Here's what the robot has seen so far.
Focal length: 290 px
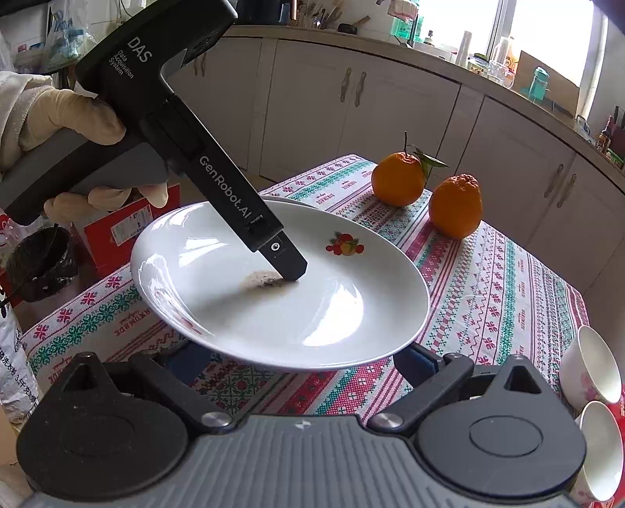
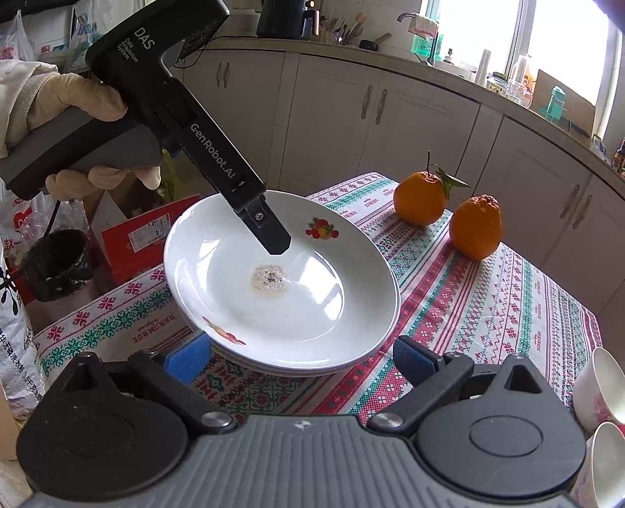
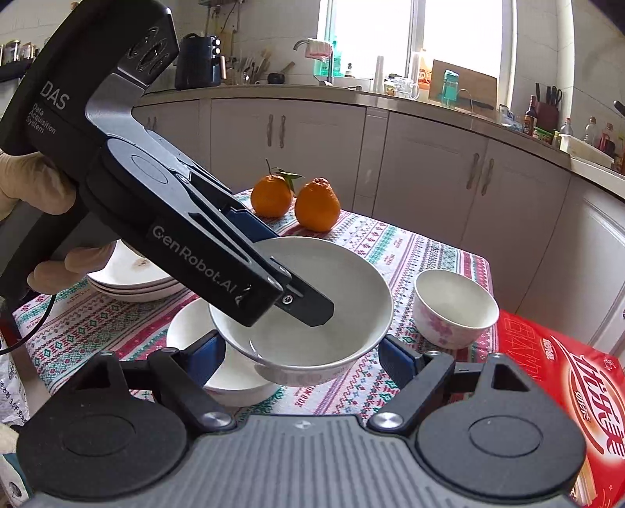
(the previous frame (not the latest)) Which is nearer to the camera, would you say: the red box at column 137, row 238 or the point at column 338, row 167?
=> The red box at column 137, row 238.
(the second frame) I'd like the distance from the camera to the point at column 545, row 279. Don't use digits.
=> Thirty-nine centimetres.
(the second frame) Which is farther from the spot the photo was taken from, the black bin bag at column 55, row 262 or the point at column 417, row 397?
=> The black bin bag at column 55, row 262.
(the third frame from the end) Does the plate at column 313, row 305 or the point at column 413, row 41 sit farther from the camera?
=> The point at column 413, row 41.
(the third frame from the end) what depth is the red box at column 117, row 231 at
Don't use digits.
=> Sixty-six centimetres.
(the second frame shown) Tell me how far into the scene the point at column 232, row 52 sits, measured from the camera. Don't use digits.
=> One hundred fourteen centimetres.
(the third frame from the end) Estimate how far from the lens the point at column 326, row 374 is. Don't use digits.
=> Twenty-one centimetres.
